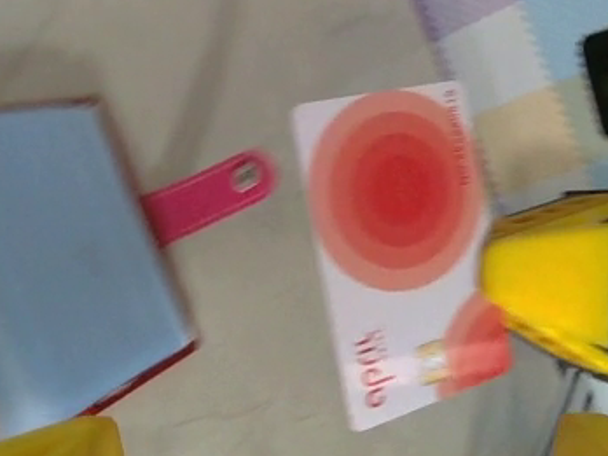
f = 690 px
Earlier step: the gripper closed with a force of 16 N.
Operator: what depth is the spot at (262, 240) at
(Unit: centimetres) Just the number.
Robot: 33.2
Operator: Any idea how far the spot at (262, 240) is from the red-circled credit card located at (397, 247), in centimetres? Just the number.
Robot: 15.6
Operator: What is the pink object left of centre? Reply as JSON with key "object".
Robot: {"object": "pink strap with a metal snap"}
Operator: I'd like to know which is nearer the camera: the spot at (39, 299) or the red-circled credit card located at (397, 247).
Robot: red-circled credit card located at (397, 247)
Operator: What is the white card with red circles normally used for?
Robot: Making payments
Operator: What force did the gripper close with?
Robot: 16 N
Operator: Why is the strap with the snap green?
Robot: It isn't green; it's pink.
